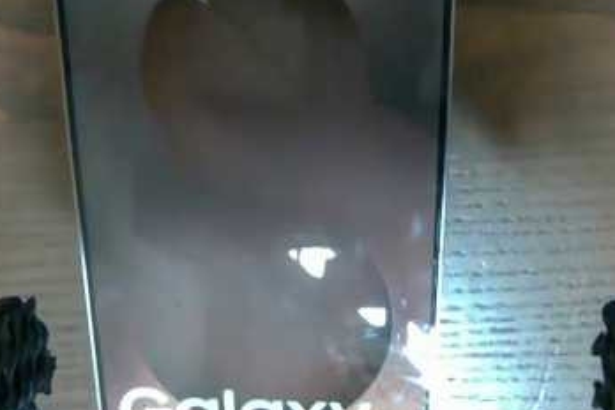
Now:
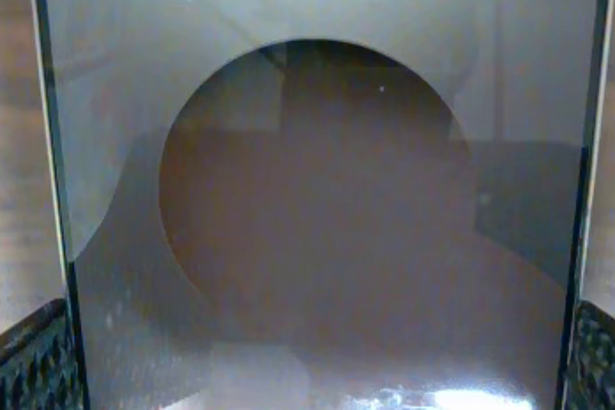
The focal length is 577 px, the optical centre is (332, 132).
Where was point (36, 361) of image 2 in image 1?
on the gripper
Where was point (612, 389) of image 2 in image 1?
on the gripper
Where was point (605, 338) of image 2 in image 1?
on the gripper
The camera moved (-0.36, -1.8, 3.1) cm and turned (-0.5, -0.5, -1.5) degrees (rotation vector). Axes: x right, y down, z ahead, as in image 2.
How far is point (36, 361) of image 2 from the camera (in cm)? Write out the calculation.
In image 1: it moves with the camera, so can't triangulate
Depth ≈ 8.0 cm
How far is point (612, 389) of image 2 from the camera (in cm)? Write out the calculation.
In image 1: it moves with the camera, so can't triangulate
Depth ≈ 7.9 cm
